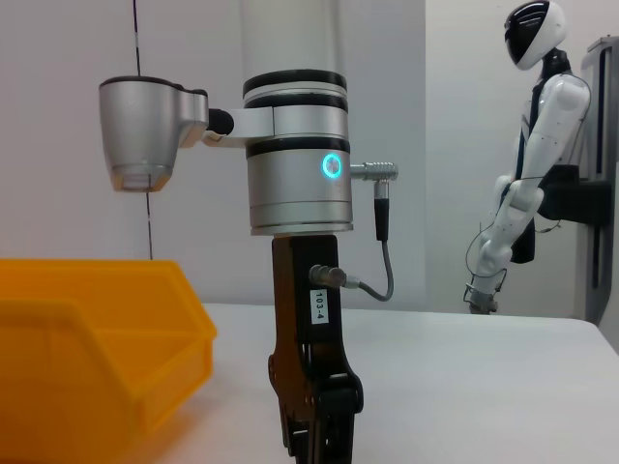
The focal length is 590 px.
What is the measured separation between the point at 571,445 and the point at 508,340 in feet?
0.75

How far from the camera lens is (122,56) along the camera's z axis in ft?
2.75

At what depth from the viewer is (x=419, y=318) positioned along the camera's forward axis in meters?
0.72

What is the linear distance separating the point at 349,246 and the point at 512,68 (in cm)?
189.4

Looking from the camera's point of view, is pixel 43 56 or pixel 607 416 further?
pixel 43 56

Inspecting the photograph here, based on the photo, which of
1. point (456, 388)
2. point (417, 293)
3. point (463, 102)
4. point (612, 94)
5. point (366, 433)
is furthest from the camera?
point (463, 102)

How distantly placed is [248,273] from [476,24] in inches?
77.57

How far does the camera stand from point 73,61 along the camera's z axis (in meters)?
0.85

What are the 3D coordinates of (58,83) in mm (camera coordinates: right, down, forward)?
(-354, -219, 861)

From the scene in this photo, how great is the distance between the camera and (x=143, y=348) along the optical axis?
0.49m

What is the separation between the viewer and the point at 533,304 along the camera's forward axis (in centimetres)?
256.1

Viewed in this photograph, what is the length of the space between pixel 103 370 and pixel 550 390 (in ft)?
1.21

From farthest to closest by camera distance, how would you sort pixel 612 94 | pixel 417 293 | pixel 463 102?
pixel 463 102, pixel 612 94, pixel 417 293

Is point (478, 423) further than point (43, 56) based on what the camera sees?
No

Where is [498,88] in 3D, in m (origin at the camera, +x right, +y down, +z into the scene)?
(0.792, -0.594, 2.409)

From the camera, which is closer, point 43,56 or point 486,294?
point 43,56

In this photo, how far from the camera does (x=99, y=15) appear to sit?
2.751ft

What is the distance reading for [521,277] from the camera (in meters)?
2.56

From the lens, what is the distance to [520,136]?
2.00 meters

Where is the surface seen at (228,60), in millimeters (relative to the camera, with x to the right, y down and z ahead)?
(-102, -239, 811)

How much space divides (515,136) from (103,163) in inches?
76.83

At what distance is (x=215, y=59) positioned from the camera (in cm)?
81.6

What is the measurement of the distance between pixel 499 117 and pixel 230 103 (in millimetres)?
1862
